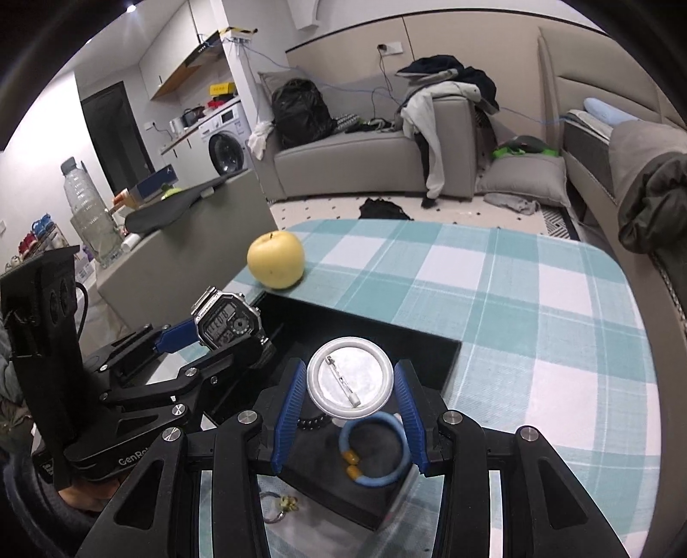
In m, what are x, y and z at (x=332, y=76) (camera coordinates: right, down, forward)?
(-0.132, -1.548, 1.368)

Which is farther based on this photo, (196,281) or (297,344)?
(196,281)

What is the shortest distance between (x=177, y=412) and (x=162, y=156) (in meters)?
3.563

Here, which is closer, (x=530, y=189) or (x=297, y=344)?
(x=297, y=344)

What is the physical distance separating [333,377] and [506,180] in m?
1.292

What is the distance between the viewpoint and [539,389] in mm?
171

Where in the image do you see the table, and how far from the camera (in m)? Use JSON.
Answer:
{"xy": [537, 301], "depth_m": 0.235}

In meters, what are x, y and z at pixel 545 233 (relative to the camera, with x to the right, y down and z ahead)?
(0.795, -0.263, 0.851)

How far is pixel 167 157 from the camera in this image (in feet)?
7.330

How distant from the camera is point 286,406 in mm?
85

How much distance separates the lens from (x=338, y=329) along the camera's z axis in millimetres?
206

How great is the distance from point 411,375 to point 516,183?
1266 mm

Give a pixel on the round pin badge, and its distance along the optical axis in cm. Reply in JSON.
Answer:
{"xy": [350, 378], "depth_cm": 12.3}

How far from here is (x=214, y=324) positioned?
14.6cm

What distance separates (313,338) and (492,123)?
1.774 meters

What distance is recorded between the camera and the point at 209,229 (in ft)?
1.286

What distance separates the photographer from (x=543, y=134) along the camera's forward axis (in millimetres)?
1081

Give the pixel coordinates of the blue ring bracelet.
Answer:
[372,451]

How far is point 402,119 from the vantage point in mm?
1015

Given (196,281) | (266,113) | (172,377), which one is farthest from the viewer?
(266,113)
